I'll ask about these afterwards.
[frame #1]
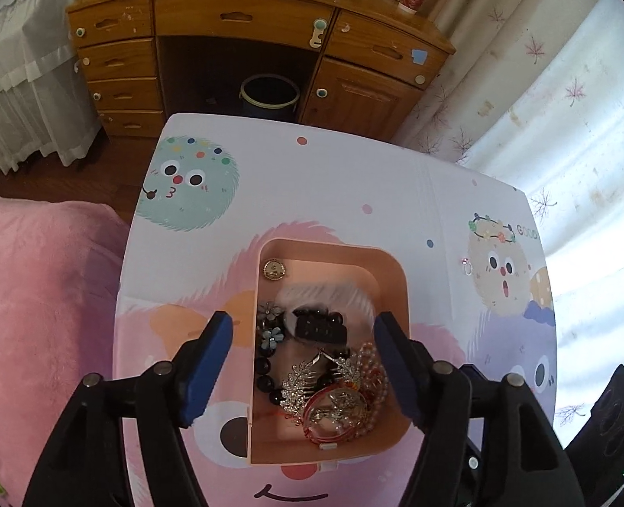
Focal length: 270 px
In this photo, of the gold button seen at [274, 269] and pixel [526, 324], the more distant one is pixel [526, 324].
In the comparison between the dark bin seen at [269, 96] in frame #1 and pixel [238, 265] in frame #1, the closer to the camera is pixel [238, 265] in frame #1.
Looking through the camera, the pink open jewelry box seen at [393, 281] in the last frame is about 9.4 inches away.
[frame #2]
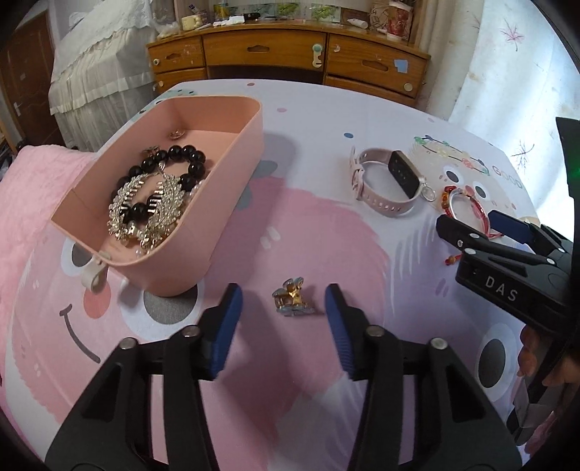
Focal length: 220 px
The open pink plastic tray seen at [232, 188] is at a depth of 6.0 inches.
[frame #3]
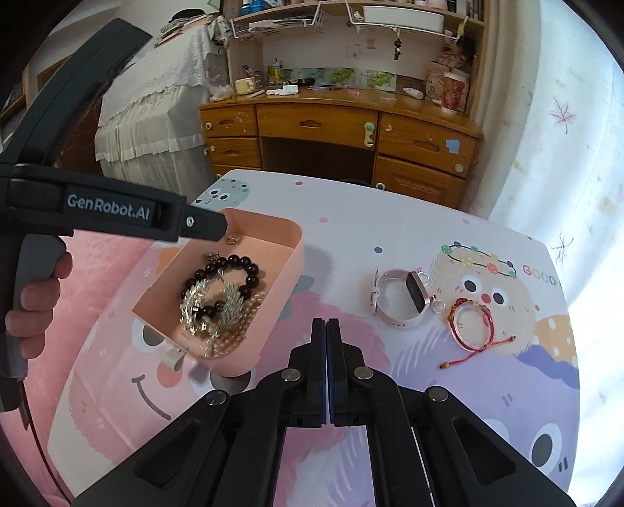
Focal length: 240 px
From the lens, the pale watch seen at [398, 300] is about 9.8 inches away.
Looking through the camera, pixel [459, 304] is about 9.3 inches away.
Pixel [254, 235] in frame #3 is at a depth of 12.1 inches.
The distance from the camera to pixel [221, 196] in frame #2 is 5.4 inches.
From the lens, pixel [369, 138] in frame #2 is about 8.7 inches away.
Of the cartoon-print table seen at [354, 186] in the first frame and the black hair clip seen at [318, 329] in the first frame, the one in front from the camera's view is the black hair clip.
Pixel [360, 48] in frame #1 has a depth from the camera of 21.7 inches.
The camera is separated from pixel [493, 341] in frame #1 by 11.3 inches.
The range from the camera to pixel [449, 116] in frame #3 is 25.5 inches.
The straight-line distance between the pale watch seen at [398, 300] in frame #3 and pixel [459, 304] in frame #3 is 2.9 inches.
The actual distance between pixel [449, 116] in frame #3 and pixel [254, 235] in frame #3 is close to 32.3 inches.
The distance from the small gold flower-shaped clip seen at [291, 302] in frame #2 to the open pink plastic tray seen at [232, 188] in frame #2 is 3.4 inches.
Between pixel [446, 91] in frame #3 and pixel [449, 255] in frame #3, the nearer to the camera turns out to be pixel [449, 255] in frame #3.
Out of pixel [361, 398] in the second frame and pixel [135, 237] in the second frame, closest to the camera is pixel [361, 398] in the second frame.
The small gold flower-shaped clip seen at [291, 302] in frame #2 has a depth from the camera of 4.6 inches.
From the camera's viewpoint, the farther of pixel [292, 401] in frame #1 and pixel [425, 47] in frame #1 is pixel [425, 47] in frame #1.
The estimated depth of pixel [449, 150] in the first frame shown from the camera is 24.5 inches.
